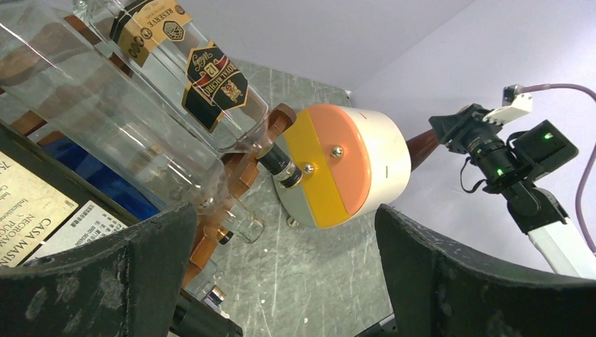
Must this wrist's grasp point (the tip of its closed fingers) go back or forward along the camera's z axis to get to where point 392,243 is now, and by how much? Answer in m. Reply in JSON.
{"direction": "back", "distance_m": 0.028}

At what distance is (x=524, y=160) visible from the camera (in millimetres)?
490

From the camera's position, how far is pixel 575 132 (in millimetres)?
664

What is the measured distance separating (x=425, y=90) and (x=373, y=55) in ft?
0.62

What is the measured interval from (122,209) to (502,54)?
91.1cm

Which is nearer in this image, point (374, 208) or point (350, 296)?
point (374, 208)

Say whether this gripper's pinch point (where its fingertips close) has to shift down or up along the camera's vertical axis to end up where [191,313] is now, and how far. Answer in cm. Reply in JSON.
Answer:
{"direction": "down", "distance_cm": 9.0}

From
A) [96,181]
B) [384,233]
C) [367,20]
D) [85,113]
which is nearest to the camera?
[384,233]

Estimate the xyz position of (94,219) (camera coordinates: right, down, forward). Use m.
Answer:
(-0.123, 0.030, 0.182)

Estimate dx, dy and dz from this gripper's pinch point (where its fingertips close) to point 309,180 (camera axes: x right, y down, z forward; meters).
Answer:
(0.030, 0.002, 0.436)

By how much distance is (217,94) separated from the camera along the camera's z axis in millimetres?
292

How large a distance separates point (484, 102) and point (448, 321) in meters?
0.88

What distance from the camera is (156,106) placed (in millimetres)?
256

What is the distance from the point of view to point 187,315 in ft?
0.73

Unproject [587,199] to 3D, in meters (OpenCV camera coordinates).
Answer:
(0.627, 0.063, 0.647)

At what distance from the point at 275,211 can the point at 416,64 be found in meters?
0.65

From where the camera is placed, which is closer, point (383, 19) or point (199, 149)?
point (199, 149)

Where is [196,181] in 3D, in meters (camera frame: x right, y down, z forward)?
(-0.087, 0.009, 0.261)

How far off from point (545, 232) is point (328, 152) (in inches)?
14.29

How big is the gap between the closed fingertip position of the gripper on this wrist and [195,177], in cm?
13.9

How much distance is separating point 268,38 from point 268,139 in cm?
49.0

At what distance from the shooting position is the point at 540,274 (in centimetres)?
6.8

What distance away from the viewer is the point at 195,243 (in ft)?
0.85

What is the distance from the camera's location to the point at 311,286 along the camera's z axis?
2.107 ft

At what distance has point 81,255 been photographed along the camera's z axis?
8.1 centimetres

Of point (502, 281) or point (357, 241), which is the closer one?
point (502, 281)

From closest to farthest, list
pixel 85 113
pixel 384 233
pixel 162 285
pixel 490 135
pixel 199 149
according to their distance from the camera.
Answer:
pixel 162 285 → pixel 384 233 → pixel 85 113 → pixel 199 149 → pixel 490 135
